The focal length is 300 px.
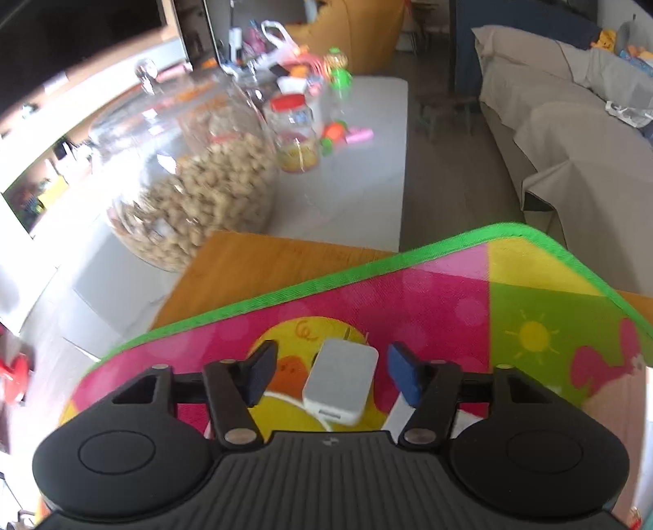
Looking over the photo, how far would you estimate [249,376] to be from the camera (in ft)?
0.32

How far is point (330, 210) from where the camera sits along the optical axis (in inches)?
18.95

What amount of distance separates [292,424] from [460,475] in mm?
138

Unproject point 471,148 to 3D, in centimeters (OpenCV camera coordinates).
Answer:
(68.4, -61.7, 127.4)

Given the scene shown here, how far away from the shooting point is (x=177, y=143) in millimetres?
309

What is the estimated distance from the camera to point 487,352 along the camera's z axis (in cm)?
17.6

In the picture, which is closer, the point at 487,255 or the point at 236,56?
the point at 487,255

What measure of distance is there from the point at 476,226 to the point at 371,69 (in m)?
1.26

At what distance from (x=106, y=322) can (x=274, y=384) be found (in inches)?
15.18

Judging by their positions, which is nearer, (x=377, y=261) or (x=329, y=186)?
(x=377, y=261)

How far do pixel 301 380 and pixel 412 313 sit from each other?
8.6 cm

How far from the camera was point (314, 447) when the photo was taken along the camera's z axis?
0.169 feet

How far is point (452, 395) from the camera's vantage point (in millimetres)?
72

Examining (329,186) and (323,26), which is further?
(323,26)

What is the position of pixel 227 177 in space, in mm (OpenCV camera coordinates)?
(-132, -125, 358)

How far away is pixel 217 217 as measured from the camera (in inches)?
13.27

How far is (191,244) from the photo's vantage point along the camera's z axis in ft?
1.13

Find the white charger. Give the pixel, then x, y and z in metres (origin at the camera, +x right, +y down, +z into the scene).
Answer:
(340, 381), at (0.005, 0.057, 0.155)
